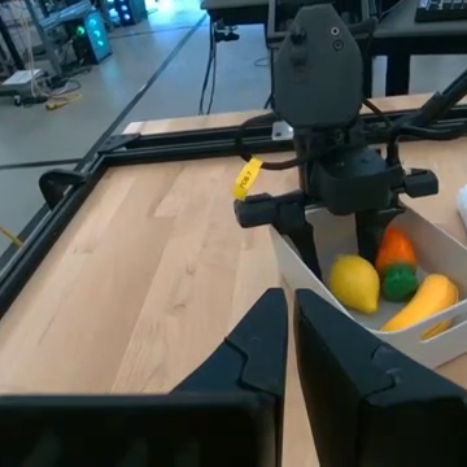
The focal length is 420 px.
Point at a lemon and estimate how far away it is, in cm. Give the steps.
Pixel: (352, 278)
Opposite edges: (354, 256), (354, 309)
Size in the image = 309 - 256 = 53 px
Actual size ~ 4.8 cm
Depth = focal length * actual size / size in the image = 420 * 4.8 / 53 = 38.0 cm
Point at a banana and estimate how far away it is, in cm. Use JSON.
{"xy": [436, 297], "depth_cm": 33.7}
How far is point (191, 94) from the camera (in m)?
3.47
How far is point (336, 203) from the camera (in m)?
0.33
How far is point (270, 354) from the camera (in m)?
0.07
